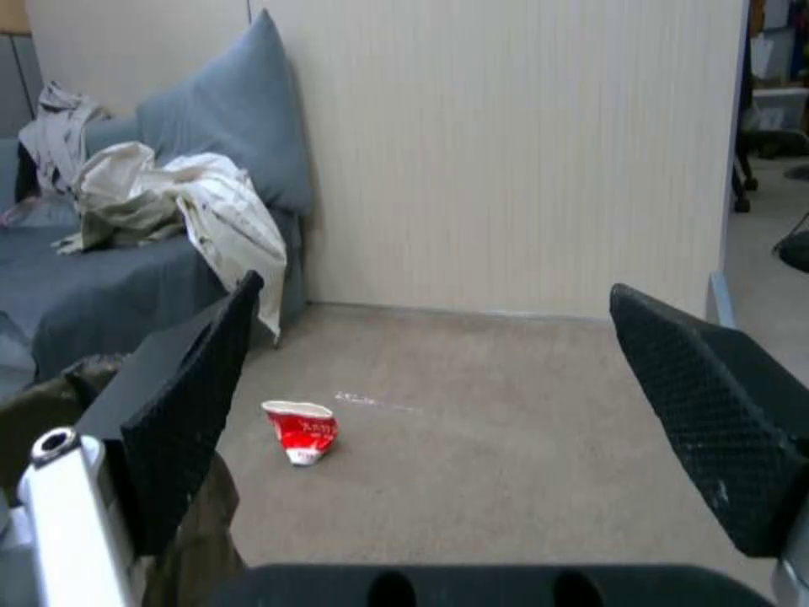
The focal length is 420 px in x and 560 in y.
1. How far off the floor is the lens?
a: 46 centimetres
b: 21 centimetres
a
